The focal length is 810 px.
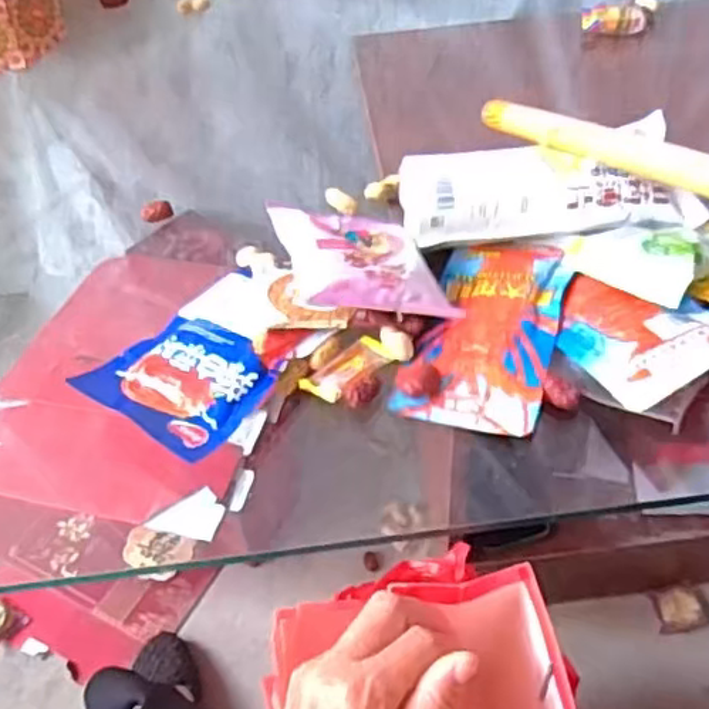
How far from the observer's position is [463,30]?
1.094 m

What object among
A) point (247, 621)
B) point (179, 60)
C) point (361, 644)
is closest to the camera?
point (361, 644)

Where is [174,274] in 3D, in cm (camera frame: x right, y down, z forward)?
(-26.1, -11.4, 117.9)

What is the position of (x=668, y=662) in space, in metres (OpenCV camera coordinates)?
(0.343, 0.337, 0.880)

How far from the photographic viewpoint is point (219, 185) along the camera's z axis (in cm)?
117.5

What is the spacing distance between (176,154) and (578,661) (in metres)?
0.822

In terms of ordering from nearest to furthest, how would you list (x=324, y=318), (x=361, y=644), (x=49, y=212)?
(x=361, y=644), (x=324, y=318), (x=49, y=212)

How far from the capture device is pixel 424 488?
1.029 m

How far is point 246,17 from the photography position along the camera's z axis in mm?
1043

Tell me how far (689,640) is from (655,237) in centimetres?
54.1

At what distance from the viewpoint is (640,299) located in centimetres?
54.9

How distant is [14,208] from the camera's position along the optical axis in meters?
1.203

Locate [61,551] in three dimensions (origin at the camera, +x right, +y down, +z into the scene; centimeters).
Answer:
(-37.2, 25.2, 103.1)

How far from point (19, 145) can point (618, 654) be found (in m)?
0.956

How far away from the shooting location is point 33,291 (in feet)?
4.496

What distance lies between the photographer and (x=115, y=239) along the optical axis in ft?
3.905

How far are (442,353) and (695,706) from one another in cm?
56.5

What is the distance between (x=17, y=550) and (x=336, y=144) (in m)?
0.698

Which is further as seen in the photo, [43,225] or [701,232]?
[43,225]

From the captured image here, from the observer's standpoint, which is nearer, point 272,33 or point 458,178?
point 458,178

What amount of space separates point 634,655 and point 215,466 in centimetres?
59.4

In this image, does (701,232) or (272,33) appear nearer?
(701,232)

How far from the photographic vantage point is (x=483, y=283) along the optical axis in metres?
0.604
